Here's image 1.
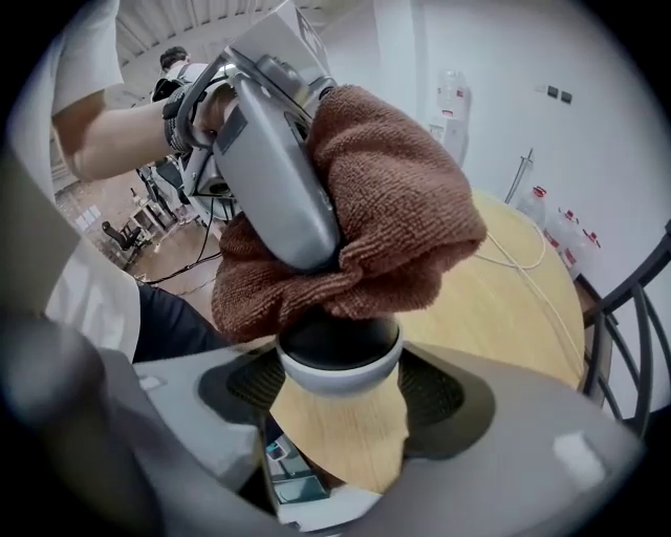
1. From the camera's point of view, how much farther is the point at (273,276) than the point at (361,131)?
2.4 cm
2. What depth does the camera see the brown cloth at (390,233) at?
4.0 cm
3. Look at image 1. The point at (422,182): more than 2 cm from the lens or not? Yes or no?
yes
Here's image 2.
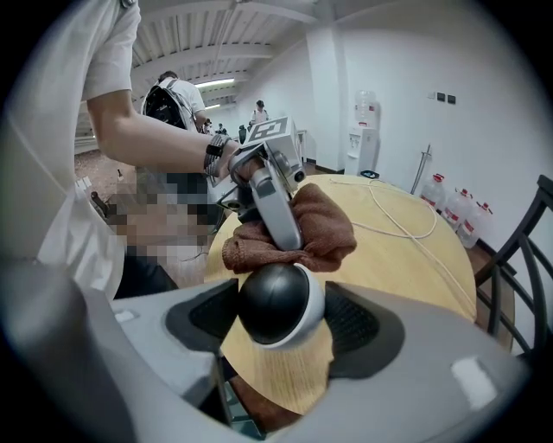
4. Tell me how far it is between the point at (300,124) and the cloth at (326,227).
288.1 cm
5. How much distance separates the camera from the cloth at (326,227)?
10.7 cm
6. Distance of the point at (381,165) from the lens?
140.7 cm
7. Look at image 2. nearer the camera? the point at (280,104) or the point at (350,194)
the point at (350,194)
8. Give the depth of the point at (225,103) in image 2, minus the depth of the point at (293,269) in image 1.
317.2 cm
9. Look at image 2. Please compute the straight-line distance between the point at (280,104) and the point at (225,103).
229.8 cm
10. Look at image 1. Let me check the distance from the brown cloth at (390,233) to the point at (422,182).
1.6 cm
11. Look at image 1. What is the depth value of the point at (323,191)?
5.1 cm
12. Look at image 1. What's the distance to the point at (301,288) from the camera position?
5.9 cm
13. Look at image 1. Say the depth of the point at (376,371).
5.0 cm
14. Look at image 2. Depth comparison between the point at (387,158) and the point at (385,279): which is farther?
the point at (387,158)
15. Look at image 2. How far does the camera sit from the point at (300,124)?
224.5 cm
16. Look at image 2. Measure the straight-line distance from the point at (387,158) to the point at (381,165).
13.0 cm
